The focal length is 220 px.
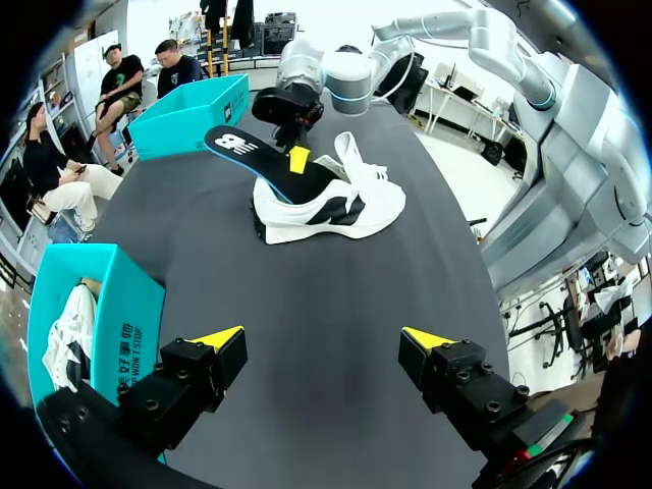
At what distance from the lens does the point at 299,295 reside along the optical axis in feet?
1.049

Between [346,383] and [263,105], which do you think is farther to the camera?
[263,105]

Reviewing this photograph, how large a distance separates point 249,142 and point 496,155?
391.7 centimetres

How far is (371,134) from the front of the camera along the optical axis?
0.623 m

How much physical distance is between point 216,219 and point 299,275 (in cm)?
19.6

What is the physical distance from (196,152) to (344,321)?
0.567 metres

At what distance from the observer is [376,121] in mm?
698

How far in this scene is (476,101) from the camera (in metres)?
2.329

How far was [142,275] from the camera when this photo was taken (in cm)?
22.2

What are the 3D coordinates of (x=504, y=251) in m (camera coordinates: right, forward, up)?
(0.631, 0.557, -0.005)

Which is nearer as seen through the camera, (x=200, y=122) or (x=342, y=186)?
(x=342, y=186)

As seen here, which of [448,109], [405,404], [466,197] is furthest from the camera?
[448,109]

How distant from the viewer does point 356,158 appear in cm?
29.7

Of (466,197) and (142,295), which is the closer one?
(142,295)

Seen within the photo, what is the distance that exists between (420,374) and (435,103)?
12.359 ft

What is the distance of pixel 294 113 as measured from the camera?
0.306m

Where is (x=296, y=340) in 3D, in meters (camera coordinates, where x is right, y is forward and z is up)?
(-0.039, 0.284, -0.129)

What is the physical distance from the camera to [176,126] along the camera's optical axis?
0.395 m

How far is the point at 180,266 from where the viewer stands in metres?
0.312

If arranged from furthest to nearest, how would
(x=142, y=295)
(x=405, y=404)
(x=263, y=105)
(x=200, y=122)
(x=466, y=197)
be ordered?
(x=466, y=197) → (x=200, y=122) → (x=263, y=105) → (x=405, y=404) → (x=142, y=295)

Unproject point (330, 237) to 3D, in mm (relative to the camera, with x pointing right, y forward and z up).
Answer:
(11, 383, 21)

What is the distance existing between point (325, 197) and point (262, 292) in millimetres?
173

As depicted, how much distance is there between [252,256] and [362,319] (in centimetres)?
20.3
